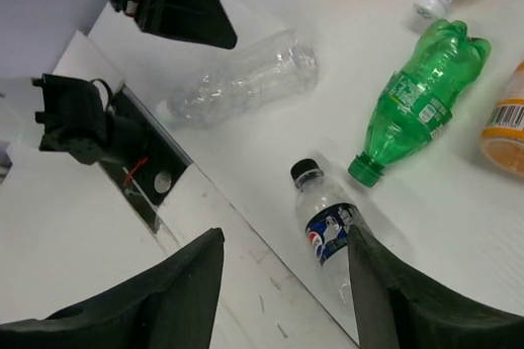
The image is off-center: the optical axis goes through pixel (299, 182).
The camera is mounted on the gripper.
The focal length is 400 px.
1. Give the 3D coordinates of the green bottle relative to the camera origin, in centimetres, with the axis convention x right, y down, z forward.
(9.8, -7.0, 33.3)
